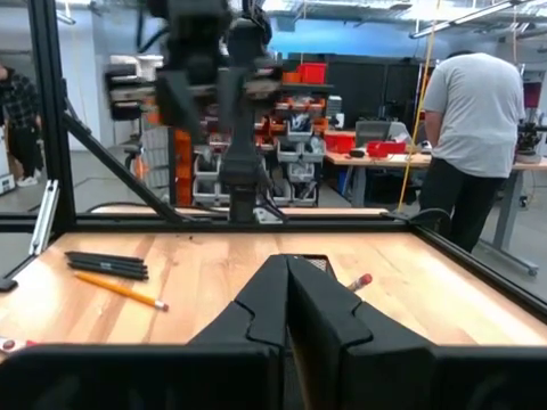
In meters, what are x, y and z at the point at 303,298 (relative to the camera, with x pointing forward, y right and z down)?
(0.079, 0.006, 0.020)

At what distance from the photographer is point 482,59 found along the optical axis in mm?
1589

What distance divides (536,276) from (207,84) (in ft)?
9.324

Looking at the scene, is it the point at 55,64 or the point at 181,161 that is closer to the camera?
the point at 55,64

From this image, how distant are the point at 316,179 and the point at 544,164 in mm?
1463

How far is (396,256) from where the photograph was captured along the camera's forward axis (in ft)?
2.182

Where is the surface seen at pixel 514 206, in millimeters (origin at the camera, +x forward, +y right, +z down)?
(2696, 1689, 12)

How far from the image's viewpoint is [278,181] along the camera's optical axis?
2.331 metres

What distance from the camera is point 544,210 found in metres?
4.039

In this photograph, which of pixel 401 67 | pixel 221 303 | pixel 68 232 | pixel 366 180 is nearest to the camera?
pixel 221 303

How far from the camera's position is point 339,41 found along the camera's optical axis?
4460mm

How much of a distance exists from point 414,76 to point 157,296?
4.103 m

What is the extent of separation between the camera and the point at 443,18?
4488mm

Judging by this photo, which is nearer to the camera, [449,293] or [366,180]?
[449,293]

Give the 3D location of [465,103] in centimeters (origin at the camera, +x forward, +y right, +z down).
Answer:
(160.4, 80.6, -43.0)

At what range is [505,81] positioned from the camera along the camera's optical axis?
1.578m

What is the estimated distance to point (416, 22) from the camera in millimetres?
4513

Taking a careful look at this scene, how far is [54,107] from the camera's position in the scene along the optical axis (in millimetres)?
628

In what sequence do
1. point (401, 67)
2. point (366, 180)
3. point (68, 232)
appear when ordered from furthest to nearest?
point (401, 67)
point (366, 180)
point (68, 232)

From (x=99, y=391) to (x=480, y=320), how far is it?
54.0 centimetres

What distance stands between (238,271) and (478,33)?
17.361 ft

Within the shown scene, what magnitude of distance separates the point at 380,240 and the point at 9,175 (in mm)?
3908

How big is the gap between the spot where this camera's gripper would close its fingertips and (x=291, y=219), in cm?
69.6

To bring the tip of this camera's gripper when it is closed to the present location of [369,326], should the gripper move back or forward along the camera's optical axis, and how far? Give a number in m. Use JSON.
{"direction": "back", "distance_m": 0.045}

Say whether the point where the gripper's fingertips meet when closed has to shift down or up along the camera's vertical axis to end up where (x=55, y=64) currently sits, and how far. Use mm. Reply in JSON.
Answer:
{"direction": "up", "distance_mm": 265}

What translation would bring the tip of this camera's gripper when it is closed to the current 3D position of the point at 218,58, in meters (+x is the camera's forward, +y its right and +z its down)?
(0.268, -0.061, -0.170)

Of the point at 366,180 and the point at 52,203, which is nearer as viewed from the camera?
the point at 52,203
